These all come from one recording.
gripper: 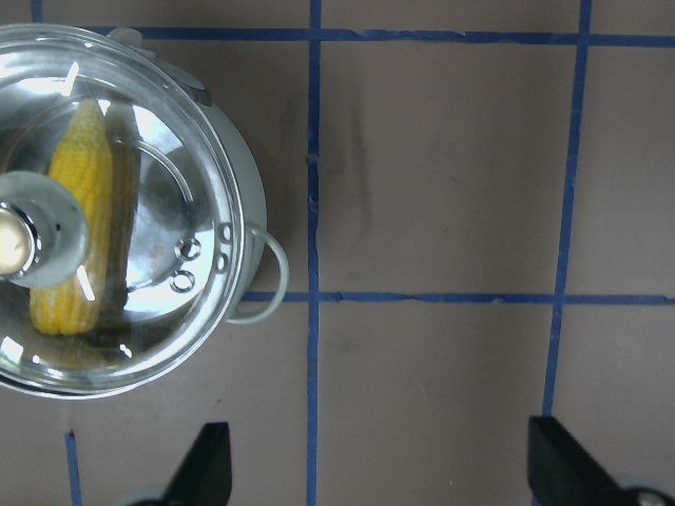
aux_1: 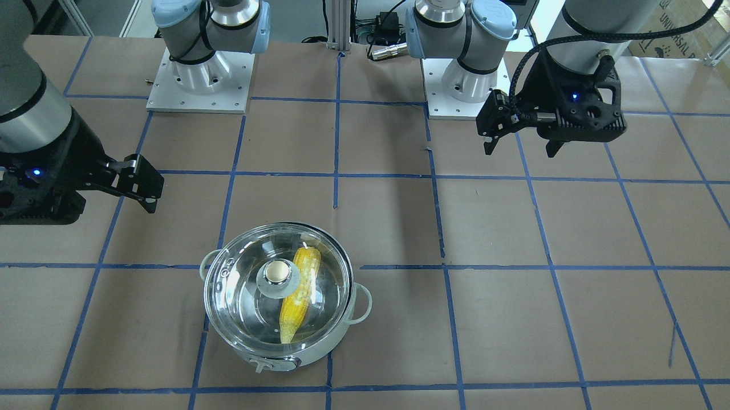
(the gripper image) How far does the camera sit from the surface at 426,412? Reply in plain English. As far as I can tell, the surface at 426,412 is 49.7 centimeters from the camera.
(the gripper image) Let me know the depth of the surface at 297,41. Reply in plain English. The surface at 297,41 has a depth from the camera of 42.6 centimeters.
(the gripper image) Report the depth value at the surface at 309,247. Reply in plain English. The surface at 309,247 is at a depth of 46.2 centimeters.
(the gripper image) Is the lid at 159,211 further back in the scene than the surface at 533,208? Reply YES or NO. NO
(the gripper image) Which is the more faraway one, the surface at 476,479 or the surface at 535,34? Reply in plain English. Of the surface at 476,479 and the surface at 535,34, the one farther from the camera is the surface at 476,479.
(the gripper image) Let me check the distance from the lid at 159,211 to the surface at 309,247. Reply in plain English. The estimated distance from the surface at 309,247 to the lid at 159,211 is 13.8 centimeters.
